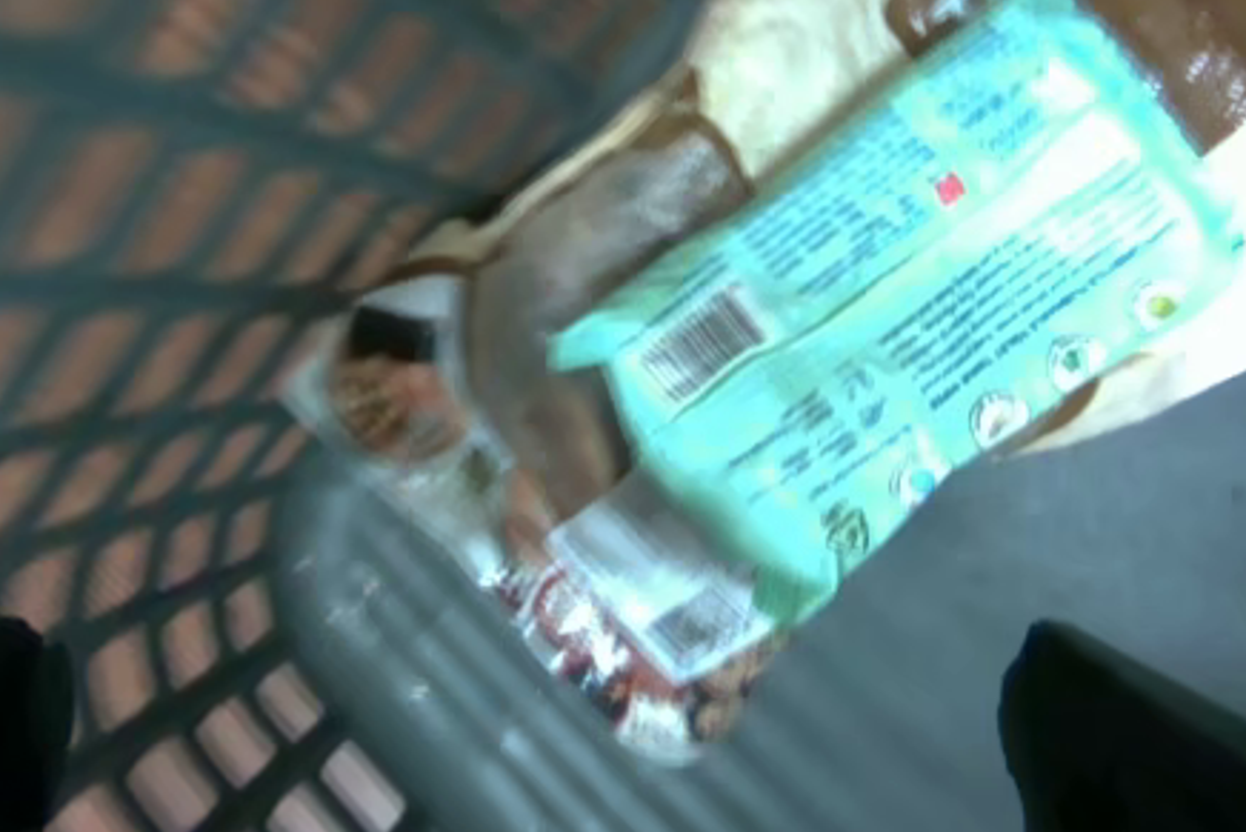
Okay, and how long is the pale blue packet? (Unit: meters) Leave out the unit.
0.133
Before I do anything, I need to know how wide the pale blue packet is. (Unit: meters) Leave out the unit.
0.070
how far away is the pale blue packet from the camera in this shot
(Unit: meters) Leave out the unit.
0.191
